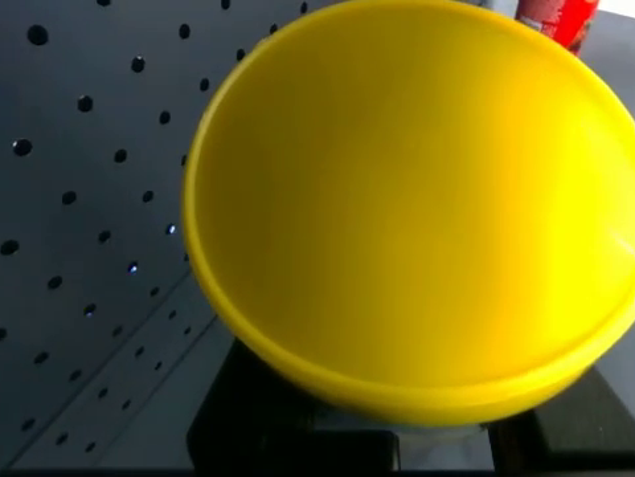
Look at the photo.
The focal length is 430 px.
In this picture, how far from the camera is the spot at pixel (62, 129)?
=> 17.0 centimeters
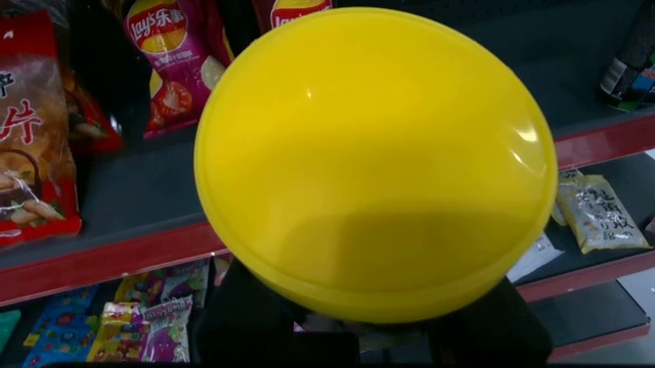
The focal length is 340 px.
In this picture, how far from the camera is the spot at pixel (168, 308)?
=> 69.2 centimeters
